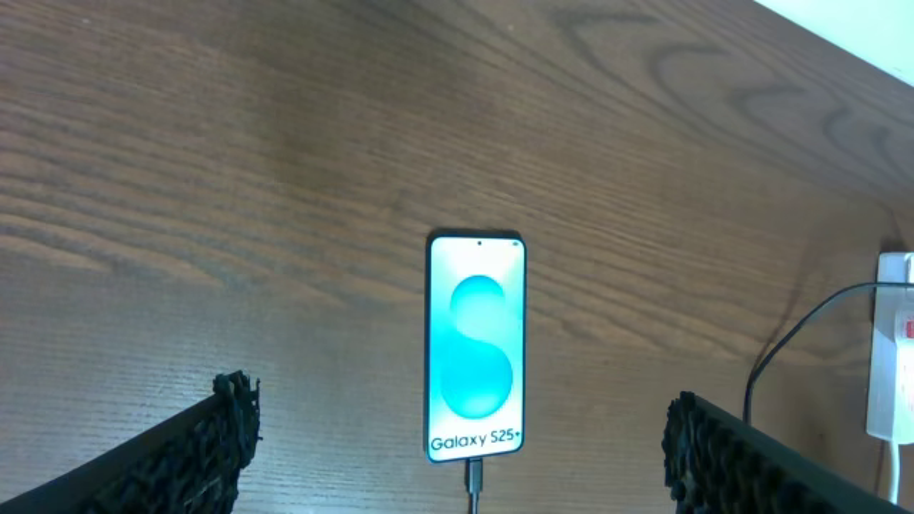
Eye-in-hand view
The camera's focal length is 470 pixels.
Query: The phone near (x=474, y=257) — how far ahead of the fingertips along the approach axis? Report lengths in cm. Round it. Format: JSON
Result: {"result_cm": 23}
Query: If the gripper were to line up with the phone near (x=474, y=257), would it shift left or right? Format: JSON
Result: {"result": "right"}
